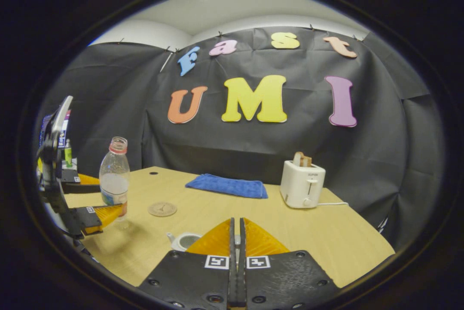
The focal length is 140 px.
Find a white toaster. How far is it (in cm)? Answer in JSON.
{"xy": [303, 184], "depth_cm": 40.6}
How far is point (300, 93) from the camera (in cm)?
55.8
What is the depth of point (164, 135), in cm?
87.3
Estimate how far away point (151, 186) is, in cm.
52.5
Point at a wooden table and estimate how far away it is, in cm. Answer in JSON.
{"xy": [306, 241], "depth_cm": 24.0}
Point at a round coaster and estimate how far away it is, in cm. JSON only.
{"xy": [162, 209], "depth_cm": 34.9}
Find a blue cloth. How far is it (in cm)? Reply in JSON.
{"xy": [225, 186], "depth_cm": 58.7}
